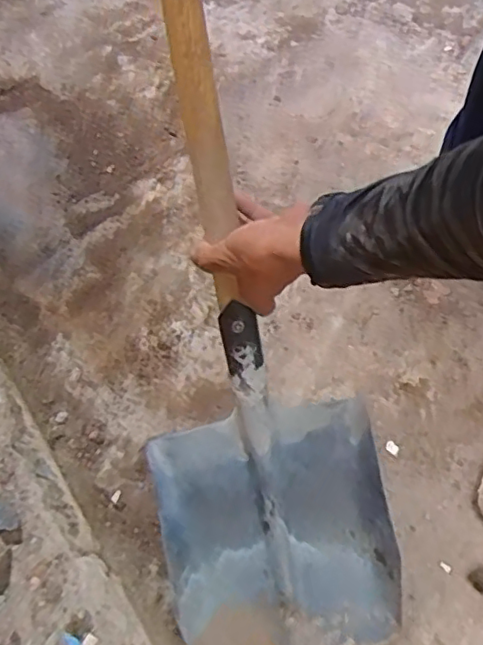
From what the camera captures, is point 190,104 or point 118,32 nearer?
point 190,104

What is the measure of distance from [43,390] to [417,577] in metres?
0.513

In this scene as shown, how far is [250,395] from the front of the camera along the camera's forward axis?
589 millimetres

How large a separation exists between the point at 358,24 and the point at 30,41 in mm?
756

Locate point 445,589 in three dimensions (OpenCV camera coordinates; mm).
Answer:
(223, 282, 699)

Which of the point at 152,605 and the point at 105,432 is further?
the point at 105,432

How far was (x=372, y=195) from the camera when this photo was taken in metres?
0.389

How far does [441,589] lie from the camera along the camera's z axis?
0.700 meters

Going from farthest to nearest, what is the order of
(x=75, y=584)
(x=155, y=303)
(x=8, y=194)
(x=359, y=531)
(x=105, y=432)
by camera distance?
(x=8, y=194) → (x=155, y=303) → (x=105, y=432) → (x=359, y=531) → (x=75, y=584)

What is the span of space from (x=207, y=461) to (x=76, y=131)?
0.747 meters

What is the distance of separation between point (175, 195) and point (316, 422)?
1.691ft

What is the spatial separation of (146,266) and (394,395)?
1.360 ft

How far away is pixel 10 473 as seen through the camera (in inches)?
25.02

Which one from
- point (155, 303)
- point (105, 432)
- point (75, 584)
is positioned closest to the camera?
point (75, 584)

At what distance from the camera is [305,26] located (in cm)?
126.3

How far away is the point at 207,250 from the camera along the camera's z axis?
20.27 inches

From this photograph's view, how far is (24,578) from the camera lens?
59.2cm

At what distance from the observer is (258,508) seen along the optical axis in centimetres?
64.7

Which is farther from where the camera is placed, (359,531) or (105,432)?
(105,432)

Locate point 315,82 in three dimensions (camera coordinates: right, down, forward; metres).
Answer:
(0.156, -0.505, 1.152)

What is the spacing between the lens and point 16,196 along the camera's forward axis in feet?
3.255

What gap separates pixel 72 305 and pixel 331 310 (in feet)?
1.272

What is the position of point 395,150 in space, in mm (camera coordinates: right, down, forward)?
(288, -323, 1044)
